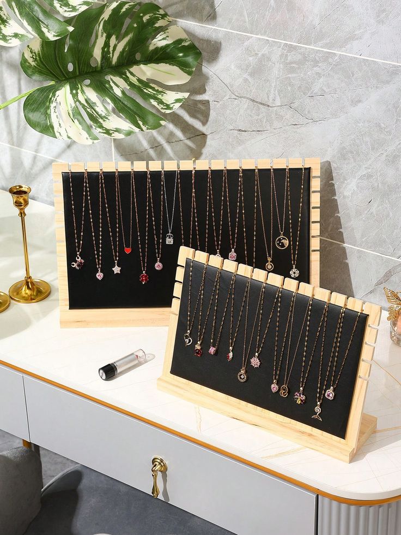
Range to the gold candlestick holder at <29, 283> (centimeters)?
160.9 centimeters

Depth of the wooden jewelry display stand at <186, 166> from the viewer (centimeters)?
147.2 centimeters

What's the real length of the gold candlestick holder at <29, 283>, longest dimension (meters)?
0.188 meters

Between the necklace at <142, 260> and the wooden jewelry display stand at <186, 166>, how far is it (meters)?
0.155 meters

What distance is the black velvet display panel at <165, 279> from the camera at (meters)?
1.517 meters

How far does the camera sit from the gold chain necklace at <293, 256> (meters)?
1.495 meters

